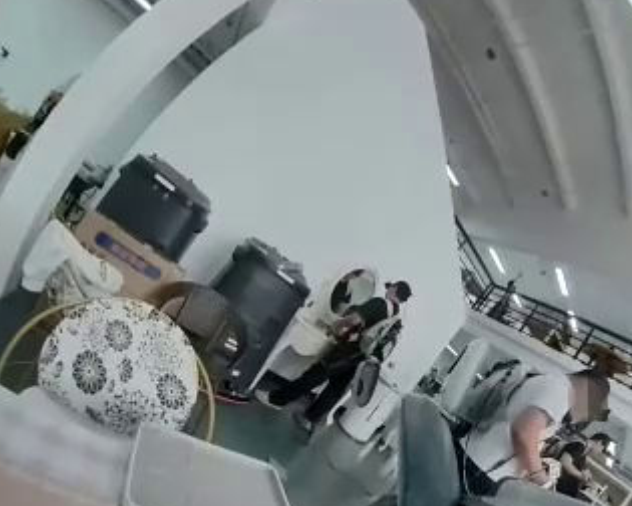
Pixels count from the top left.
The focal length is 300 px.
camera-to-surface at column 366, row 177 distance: 2.9 m
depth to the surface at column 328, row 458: 2.3 m
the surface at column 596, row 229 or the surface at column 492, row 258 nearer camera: The surface at column 596, row 229
